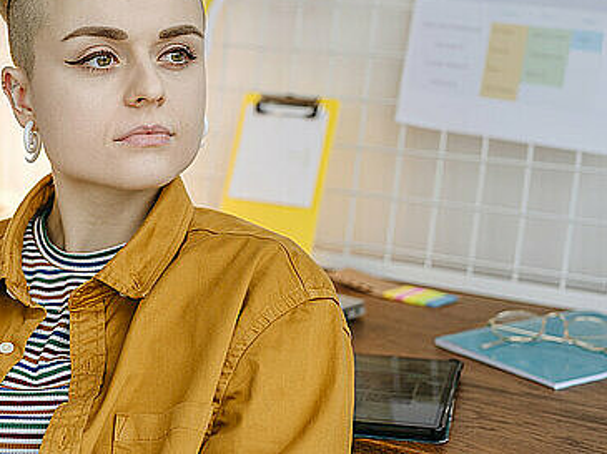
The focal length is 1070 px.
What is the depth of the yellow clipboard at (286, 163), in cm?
177.4
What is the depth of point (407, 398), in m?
1.186
